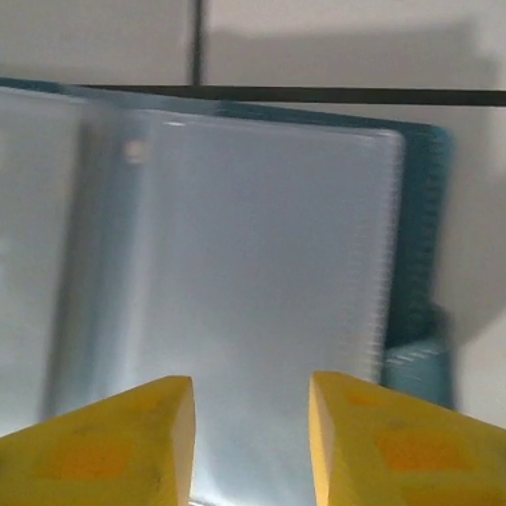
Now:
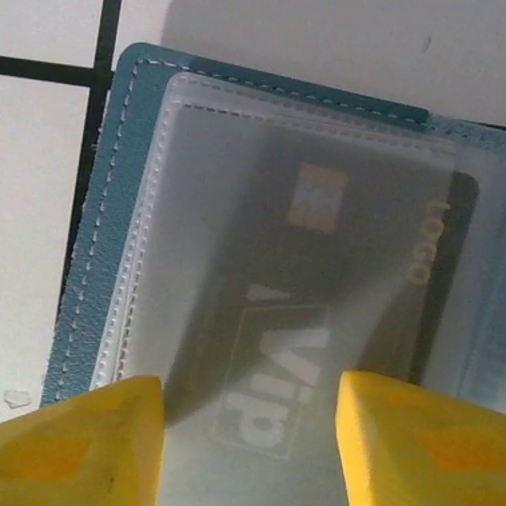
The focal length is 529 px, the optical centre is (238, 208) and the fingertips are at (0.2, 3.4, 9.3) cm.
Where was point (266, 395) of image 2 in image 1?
out of view
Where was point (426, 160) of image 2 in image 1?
[62, 115]
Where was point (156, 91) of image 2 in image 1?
out of view
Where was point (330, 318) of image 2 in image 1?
[7, 232]
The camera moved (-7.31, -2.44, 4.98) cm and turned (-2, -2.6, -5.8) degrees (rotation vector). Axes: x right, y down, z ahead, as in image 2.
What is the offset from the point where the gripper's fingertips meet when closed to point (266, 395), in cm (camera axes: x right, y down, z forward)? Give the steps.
Same point in image 1: out of view, so can't triangulate
Depth ≈ 10.1 cm
Right of the camera = (x - centre x) × depth / focal length = (266 - 238) × 10.1 / 529 = 0.5 cm
Down from the camera = (y - centre y) × depth / focal length = (395 - 208) × 10.1 / 529 = 3.6 cm
Offset = (right, down, depth) - fingertips = (0.5, 3.6, 10.1) - (0.2, 3.4, 9.3) = (0.3, 0.2, 0.8) cm
Between the fingers? maybe
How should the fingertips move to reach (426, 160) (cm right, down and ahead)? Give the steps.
Same point in image 1: (62, 115)
Lens distortion: small
With the camera's turn undone = (62, 115) rotated by (2, 2.6, 5.8) degrees = (98, 81)
Disparity in x = 98 - 426 = -328 px
Pixels from centre = 98 - 238 = -140 px
Depth = (focal length × move right - pixels from centre × move ahead) / disparity = (529 × (-7.31) - (-140) × 4.98) / (-328) = (-3866.99 - (-697.2)) / (-328) = -3169.79 / (-328) = 9.7 cm
Right of the camera = (x - centre x) × depth / focal length = (426 - 238) × 9.7 / 529 = 3.4 cm
Down from the camera = (y - centre y) × depth / focal length = (160 - 208) × 9.7 / 529 = -0.9 cm
Offset = (right, down, depth) - fingertips = (3.4, -0.9, 9.7) - (0.2, 3.4, 9.3) = (3.2, -4.3, 0.4) cm
Between the fingers? no
